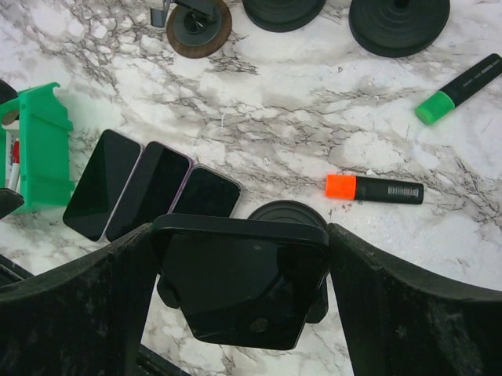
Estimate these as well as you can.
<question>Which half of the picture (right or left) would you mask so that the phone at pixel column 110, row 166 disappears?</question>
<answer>left</answer>
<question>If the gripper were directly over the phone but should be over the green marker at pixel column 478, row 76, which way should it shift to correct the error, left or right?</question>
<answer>right</answer>
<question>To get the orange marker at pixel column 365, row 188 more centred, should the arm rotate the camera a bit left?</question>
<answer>no</answer>
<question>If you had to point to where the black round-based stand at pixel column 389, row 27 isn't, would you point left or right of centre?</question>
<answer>left</answer>
